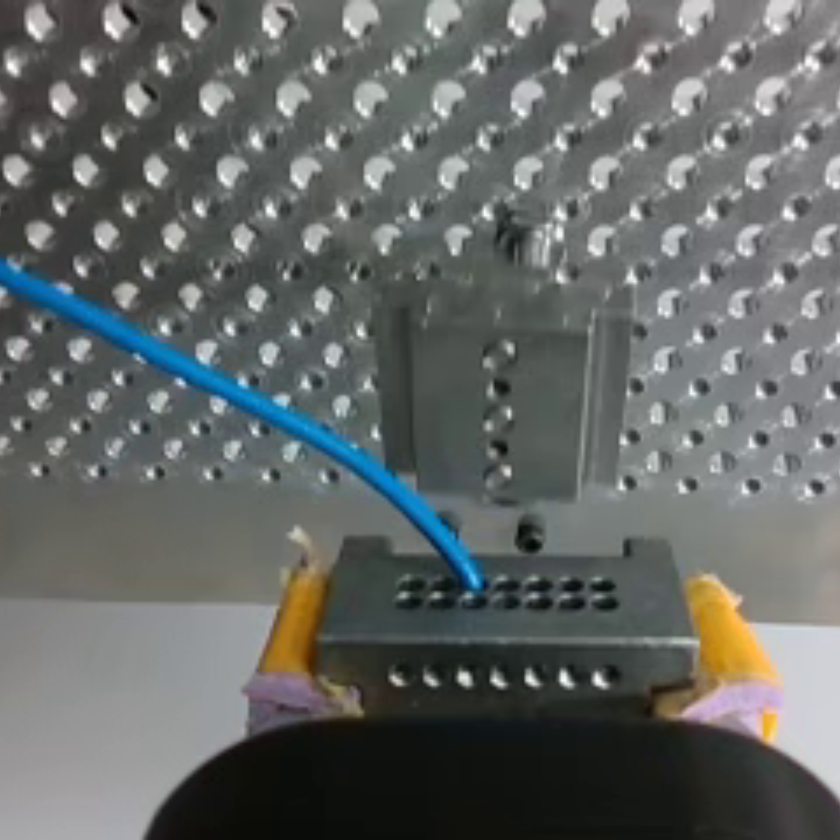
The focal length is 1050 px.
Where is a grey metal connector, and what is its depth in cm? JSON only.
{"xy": [502, 614], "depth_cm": 12.7}
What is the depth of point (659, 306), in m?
0.301
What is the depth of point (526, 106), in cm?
26.7
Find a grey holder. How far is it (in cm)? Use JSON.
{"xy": [502, 411], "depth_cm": 18.6}
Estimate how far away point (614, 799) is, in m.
0.081
